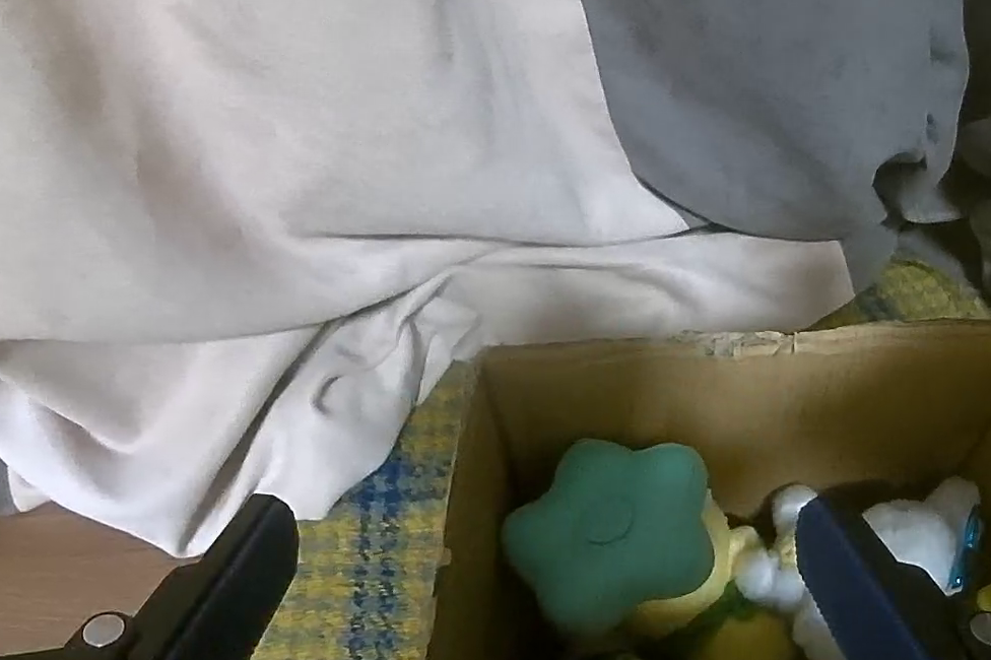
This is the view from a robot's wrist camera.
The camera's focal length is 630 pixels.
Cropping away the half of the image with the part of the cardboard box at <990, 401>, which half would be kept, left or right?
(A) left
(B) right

A

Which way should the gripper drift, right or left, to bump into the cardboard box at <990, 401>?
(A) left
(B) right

B

